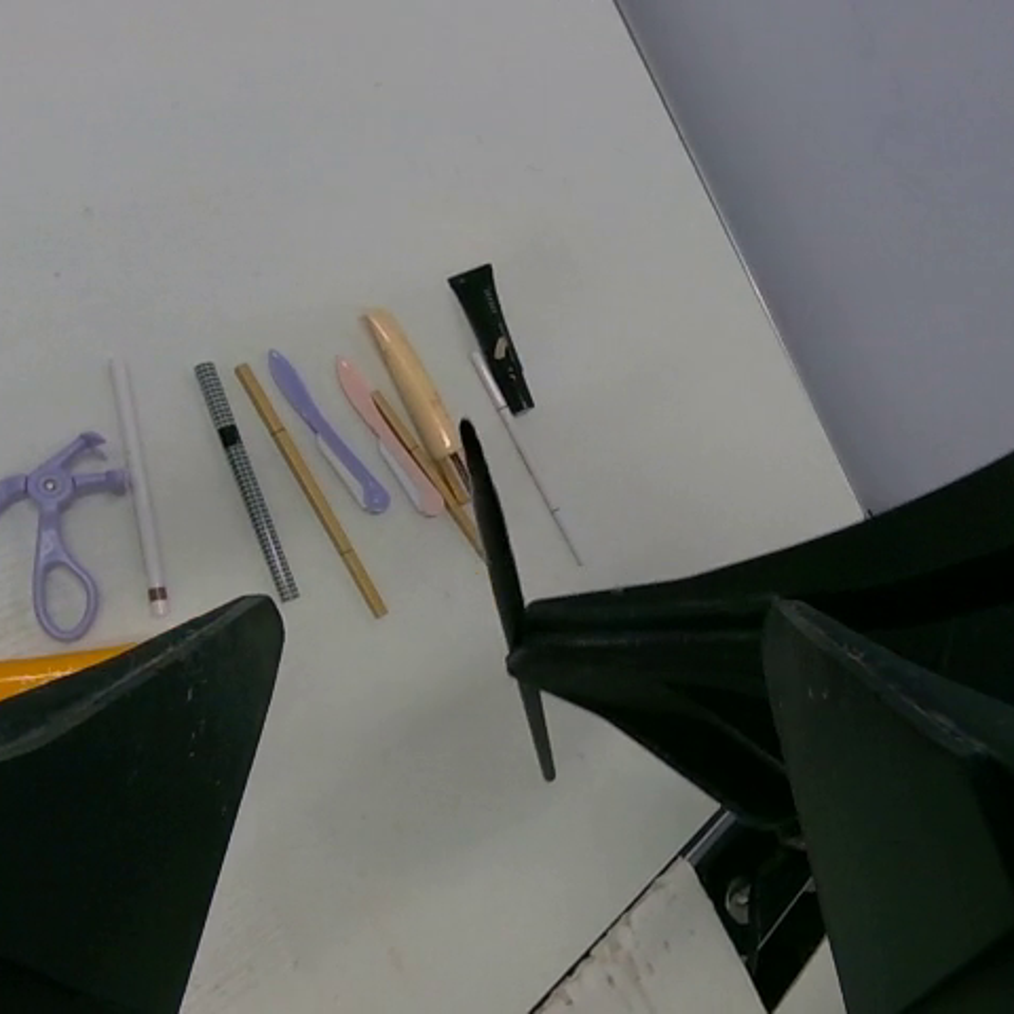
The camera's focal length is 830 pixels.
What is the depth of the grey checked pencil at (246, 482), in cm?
42.3
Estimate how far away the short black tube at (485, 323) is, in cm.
53.3
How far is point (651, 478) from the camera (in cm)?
58.8
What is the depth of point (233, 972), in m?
0.369
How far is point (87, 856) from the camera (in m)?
0.089
